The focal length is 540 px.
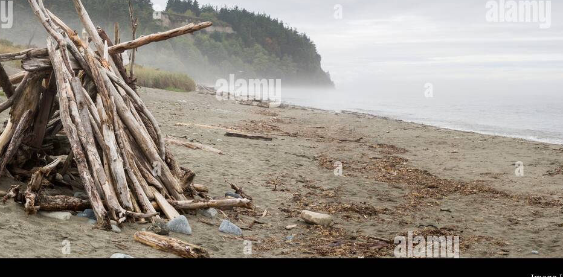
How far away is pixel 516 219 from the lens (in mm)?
9227

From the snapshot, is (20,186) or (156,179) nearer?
(20,186)

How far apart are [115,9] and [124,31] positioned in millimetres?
9218

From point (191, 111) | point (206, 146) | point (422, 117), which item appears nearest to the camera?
point (206, 146)

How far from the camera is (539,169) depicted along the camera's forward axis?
1421 cm

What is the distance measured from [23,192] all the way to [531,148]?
1547cm

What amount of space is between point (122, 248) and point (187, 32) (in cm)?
409

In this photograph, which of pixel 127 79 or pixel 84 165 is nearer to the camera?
pixel 84 165

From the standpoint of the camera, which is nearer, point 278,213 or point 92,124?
point 92,124

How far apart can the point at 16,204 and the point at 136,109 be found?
8.64 feet

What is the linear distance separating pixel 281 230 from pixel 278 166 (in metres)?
4.83

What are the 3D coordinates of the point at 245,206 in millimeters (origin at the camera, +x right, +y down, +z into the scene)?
(-587, 1104, 8737)

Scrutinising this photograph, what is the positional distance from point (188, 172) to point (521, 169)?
9435mm

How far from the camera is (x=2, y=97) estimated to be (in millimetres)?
16450

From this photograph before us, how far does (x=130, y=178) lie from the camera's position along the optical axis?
723 cm

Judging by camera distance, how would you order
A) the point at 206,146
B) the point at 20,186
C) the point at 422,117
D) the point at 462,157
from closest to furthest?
the point at 20,186 → the point at 206,146 → the point at 462,157 → the point at 422,117

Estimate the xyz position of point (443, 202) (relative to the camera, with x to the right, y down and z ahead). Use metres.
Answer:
(3.05, 1.21, 10.46)

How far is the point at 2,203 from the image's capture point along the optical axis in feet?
21.3

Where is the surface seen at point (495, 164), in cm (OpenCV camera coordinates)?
(576, 69, 1499)

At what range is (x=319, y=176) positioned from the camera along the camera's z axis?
39.9ft

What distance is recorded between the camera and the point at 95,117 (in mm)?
7401

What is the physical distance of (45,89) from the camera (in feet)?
26.0
